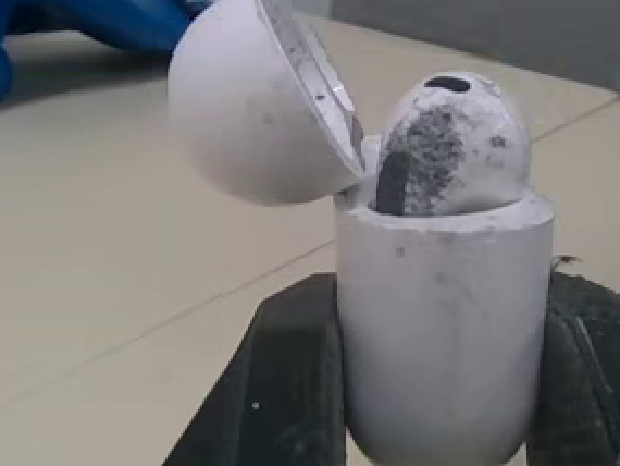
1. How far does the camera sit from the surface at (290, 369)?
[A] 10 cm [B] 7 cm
B
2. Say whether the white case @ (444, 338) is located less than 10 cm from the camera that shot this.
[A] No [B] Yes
B
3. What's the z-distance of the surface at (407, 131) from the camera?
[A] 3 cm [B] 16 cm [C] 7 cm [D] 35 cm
C
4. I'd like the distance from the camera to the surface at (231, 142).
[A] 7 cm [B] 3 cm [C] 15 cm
A
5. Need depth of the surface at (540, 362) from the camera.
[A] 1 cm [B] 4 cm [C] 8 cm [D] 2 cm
C
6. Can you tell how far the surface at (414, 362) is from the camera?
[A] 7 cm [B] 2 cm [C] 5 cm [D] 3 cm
A
